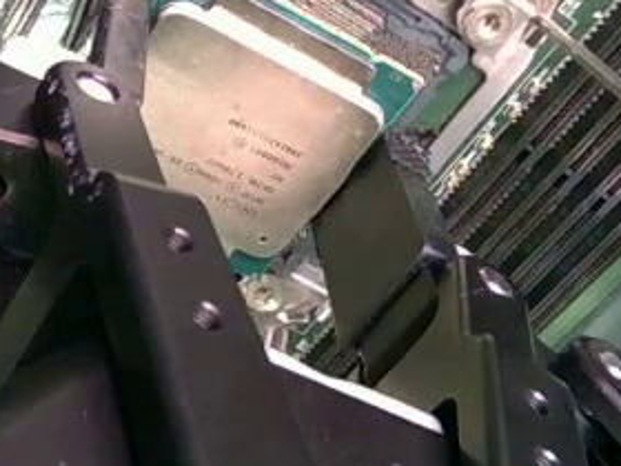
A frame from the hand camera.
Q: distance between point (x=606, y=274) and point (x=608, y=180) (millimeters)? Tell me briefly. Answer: Somewhere around 24 mm.
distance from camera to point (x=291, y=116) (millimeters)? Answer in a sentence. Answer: That's 141 mm.
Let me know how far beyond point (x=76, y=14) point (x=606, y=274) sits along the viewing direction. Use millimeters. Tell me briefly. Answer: 47 mm farther.
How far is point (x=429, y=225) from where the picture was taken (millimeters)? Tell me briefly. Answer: Looks like 134 mm.
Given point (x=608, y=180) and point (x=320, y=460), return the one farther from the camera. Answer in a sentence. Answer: It's point (x=608, y=180).
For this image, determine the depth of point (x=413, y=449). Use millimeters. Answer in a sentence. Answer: Point (x=413, y=449) sits about 92 mm away.
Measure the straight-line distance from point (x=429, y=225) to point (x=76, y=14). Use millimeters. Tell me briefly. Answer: Approximately 72 mm.
